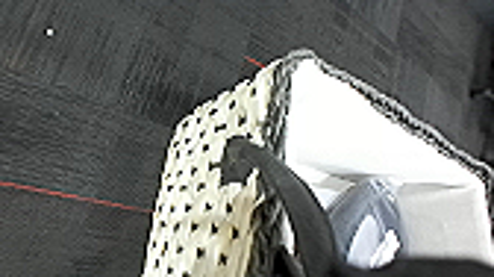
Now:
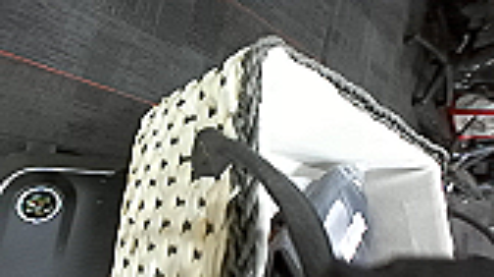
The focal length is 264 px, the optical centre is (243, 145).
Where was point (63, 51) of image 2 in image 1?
[75, 169]
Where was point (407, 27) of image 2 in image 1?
[472, 80]
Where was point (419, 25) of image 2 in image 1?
[485, 74]
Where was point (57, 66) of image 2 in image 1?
[66, 189]
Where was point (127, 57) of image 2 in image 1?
[154, 164]
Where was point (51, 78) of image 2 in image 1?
[58, 205]
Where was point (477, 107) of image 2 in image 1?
out of view
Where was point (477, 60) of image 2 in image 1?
out of view
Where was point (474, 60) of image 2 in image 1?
out of view
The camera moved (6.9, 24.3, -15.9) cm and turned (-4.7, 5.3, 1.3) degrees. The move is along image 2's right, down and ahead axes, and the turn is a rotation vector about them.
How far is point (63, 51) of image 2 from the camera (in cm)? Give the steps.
Same point in image 1: (75, 169)
Lens distortion: small
With the camera's turn undone = (75, 169) rotated by (4.7, -5.3, -1.3) degrees = (40, 152)
Shift in y = 152 − 51 = 101 px
Pixels from centre = 152 − 145 = 7 px
Depth = (focal length × move down − pixels from centre × move ahead) / shift = (264 × 24.3 − 7 × (-15.9)) / 101 = (6415.2 − (-111.3)) / 101 = 6526.5 / 101 = 64.6 cm
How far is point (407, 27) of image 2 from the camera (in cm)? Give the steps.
Same point in image 1: (472, 80)
Lens distortion: small
With the camera's turn undone = (472, 80) rotated by (4.7, -5.3, -1.3) degrees = (435, 57)
Shift in y = 57 − 27 = 30 px
Pixels from centre = 57 − 145 = -88 px
Depth = (focal length × move down − pixels from centre × move ahead) / shift = (264 × 24.3 − (-88) × (-15.9)) / 30 = (6415.2 − 1399.2) / 30 = 5016 / 30 = 167.2 cm
